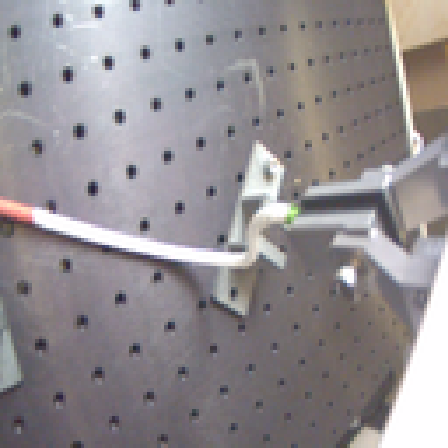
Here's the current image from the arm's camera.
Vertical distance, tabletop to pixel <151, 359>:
0.0 centimetres
